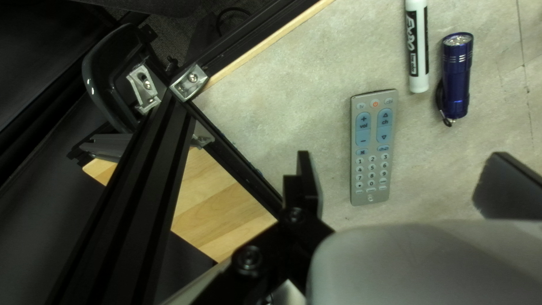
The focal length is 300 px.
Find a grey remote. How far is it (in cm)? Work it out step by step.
Position in the image: (372, 147)
Endpoints: (350, 147), (392, 147)
Apparent size = 392 - 350 = 42 px
Physical size ≈ 4.9 cm
Distance from the camera = focal length · physical size / apparent size = 300 · 4.9 / 42 = 35.0 cm
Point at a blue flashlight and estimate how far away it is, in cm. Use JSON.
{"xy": [456, 79], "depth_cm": 29.7}
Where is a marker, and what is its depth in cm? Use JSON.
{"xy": [417, 48], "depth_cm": 27.8}
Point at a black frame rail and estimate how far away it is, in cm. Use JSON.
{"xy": [122, 198], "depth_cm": 16.8}
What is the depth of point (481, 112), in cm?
35.0
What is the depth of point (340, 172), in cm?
38.4
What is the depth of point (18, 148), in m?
0.516
